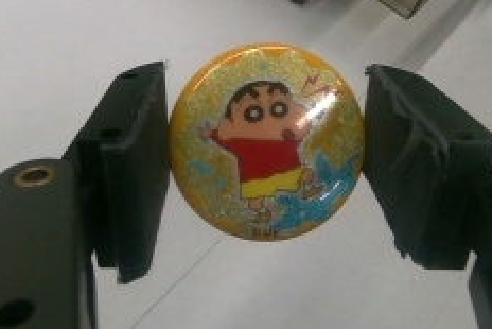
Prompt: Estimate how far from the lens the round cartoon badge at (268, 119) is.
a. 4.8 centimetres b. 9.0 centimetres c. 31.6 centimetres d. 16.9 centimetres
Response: b

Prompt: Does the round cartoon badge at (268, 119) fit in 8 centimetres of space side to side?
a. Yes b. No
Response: a

